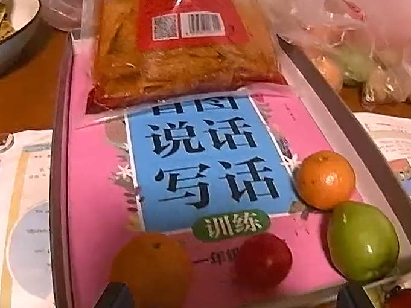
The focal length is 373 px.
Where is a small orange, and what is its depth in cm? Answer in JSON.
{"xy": [326, 179], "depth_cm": 23.7}
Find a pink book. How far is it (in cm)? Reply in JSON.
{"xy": [102, 213], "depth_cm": 22.8}
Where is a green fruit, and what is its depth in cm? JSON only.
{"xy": [362, 242], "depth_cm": 20.6}
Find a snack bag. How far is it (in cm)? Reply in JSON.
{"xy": [180, 20], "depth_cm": 27.2}
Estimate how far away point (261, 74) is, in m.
0.326
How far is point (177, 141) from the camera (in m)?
0.280
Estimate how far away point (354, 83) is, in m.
0.385
